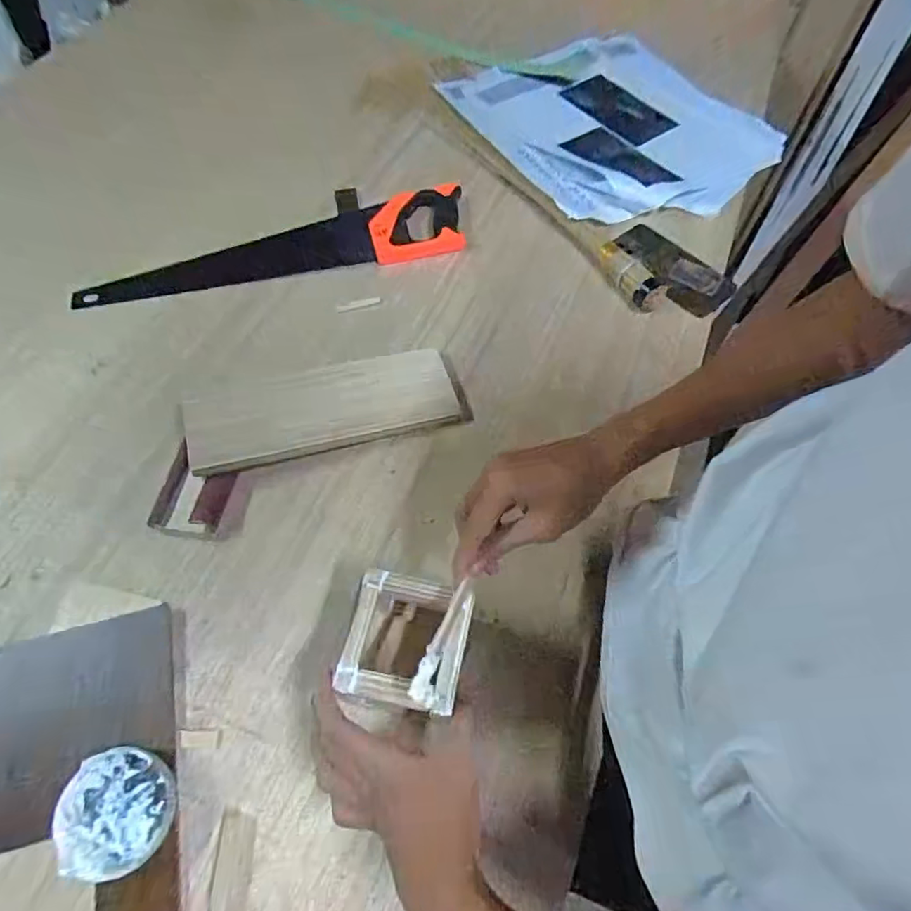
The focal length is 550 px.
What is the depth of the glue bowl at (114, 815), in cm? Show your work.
Opposite edges: (114, 747), (114, 881)
Real size ≈ 10.5 cm
Size in pixels = 881 - 747 = 134 px
Distance = focal length * real size / size in pixels = 550 * 10.5 / 134 = 43.1 cm
